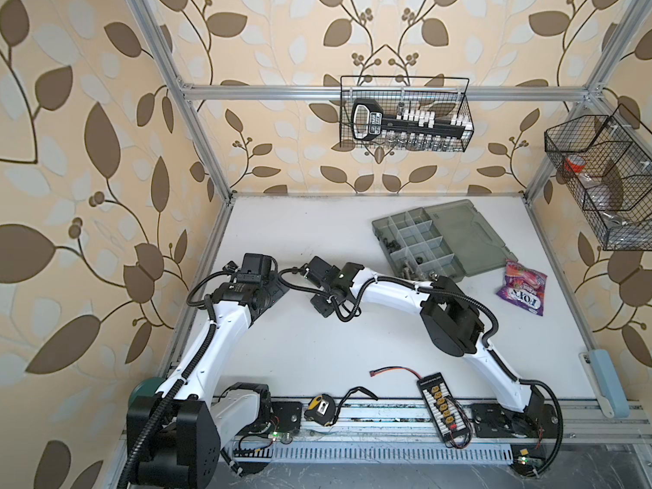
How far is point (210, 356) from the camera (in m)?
0.473
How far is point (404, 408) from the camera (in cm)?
78.2
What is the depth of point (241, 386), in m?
0.674
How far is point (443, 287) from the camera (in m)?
0.579
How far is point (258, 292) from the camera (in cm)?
60.1
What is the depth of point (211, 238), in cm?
116.6
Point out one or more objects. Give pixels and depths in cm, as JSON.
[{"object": "grey compartment organizer box", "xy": [454, 236], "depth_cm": 109.8}, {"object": "red black cable", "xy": [376, 371], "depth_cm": 82.6}, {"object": "yellow black tape measure", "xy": [321, 404], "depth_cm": 74.9}, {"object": "black charger board", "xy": [433, 388], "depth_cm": 78.0}]
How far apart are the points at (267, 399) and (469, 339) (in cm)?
43.9
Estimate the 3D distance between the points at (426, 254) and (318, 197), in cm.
46.9
